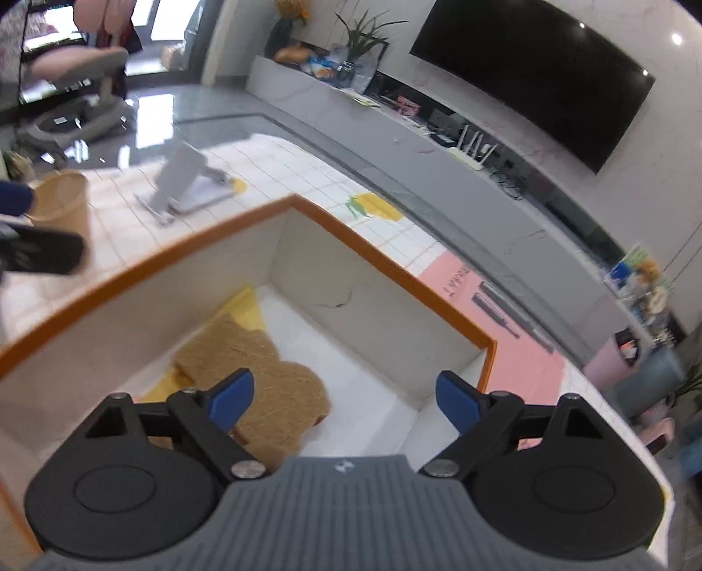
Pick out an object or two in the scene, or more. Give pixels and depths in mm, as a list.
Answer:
- sponge [268,387]: 229 mm

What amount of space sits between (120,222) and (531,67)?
176.5 centimetres

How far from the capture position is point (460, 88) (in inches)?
58.16

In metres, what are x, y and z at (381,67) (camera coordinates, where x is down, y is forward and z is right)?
(-1.404, 1.667, 0.210)

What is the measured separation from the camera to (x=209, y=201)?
0.39 m

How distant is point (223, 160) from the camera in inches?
18.94

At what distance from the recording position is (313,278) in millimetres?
304

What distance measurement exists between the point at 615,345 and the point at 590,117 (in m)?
1.07

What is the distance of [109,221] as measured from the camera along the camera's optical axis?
0.31m

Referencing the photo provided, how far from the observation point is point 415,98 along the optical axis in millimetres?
1660

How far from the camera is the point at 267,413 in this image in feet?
0.70

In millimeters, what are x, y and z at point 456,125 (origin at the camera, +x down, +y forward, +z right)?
(-955, 1603, 612)

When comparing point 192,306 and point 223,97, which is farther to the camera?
point 223,97

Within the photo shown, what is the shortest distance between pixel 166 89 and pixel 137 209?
2.08 metres

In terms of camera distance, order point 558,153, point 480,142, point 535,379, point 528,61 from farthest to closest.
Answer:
point 480,142
point 558,153
point 528,61
point 535,379

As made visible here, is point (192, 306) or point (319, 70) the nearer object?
point (192, 306)

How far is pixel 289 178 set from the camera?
0.51 meters

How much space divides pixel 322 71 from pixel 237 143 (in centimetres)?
159.3
